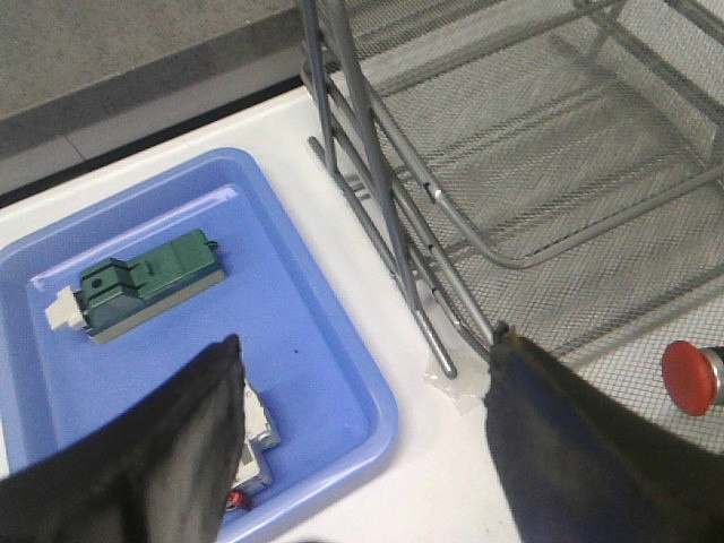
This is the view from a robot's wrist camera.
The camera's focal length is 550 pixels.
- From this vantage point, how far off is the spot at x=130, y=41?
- Approximately 54.4 cm
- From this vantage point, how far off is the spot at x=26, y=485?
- Approximately 6.4 cm
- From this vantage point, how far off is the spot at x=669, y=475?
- Approximately 6.6 cm
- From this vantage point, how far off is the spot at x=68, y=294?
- Approximately 45.8 cm
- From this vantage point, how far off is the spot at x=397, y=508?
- Approximately 38.0 cm
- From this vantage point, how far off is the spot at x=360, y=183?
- Approximately 52.2 cm
